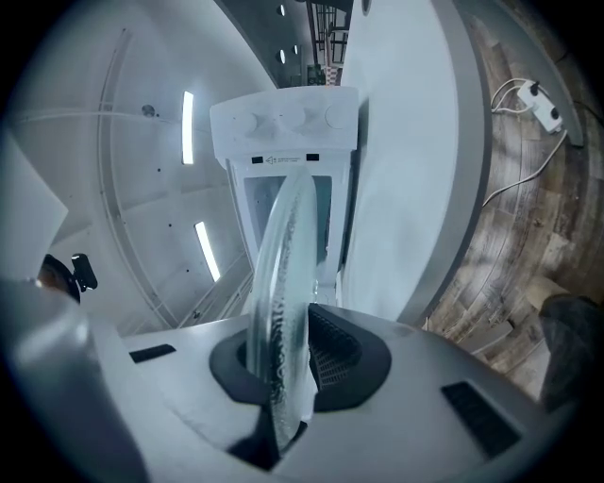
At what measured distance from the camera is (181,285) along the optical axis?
2151 millimetres

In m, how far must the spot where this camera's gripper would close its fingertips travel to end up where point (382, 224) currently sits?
0.11

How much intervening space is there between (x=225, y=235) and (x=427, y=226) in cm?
391.5

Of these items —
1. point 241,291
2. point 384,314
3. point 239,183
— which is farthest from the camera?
point 241,291

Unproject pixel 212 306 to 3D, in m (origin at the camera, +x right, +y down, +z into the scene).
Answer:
(-1.982, 1.503, 2.641)

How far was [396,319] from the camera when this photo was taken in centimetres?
8.6

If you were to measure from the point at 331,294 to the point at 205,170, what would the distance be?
135.79 inches

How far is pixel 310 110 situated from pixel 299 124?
0.03 metres

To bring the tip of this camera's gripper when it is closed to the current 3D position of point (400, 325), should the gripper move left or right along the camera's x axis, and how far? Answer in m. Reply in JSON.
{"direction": "right", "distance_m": 0.062}

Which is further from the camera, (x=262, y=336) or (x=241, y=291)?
(x=241, y=291)

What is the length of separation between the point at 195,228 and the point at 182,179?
1042mm

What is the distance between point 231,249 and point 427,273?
4184 mm

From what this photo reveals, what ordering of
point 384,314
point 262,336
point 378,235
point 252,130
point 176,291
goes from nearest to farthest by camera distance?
point 262,336
point 384,314
point 378,235
point 252,130
point 176,291

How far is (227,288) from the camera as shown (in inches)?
123.52

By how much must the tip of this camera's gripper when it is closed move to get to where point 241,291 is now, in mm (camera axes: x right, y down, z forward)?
(-1548, 1309, 3171)

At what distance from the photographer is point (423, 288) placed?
0.229 feet

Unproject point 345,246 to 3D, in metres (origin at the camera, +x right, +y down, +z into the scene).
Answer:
(0.107, 0.022, 0.348)

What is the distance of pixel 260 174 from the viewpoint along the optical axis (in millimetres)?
250

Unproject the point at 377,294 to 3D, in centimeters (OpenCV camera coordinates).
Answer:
(7.7, 6.0, 13.3)

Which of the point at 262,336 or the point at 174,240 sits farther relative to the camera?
the point at 174,240

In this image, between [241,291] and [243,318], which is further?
[241,291]

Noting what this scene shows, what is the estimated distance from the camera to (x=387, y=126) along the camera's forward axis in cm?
10.6

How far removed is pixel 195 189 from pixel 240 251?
2215mm

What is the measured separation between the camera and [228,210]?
347.5cm

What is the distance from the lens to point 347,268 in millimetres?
323

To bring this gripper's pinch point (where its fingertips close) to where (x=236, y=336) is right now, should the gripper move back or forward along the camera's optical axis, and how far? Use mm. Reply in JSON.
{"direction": "back", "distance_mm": 47}

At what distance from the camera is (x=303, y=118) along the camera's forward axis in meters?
0.16
